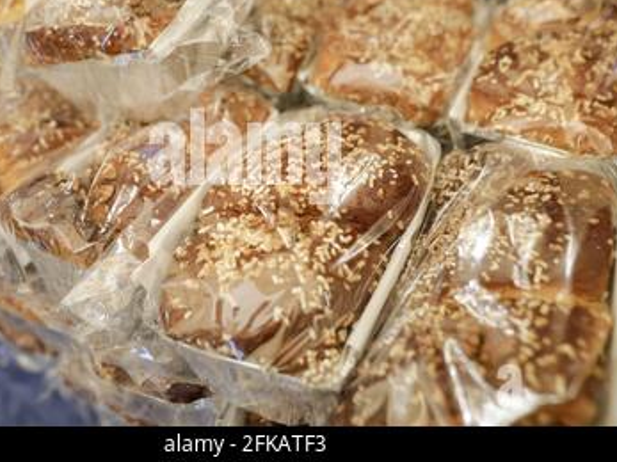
Query: what depth is the bread loaf with seeds located at column 121, row 183 at
Result: The camera is separated from the bread loaf with seeds located at column 121, row 183 by 0.552 metres.
